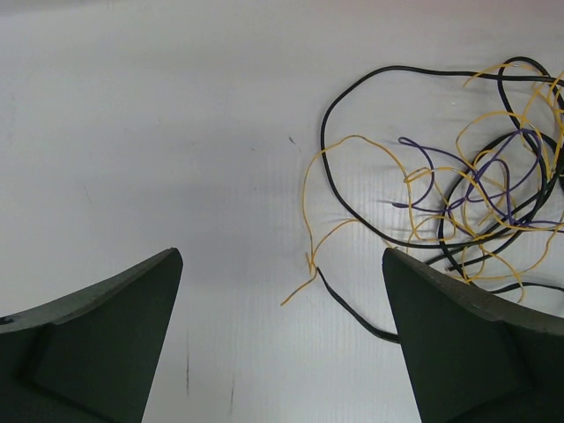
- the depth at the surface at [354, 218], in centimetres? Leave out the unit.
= 29.1
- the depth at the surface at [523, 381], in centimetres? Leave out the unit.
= 6.1
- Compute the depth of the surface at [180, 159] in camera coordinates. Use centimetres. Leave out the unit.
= 30.1
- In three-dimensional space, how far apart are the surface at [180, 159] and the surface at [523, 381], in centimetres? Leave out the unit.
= 28.3
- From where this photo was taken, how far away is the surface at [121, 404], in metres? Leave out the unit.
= 0.099
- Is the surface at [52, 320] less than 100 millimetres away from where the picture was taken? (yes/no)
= Yes
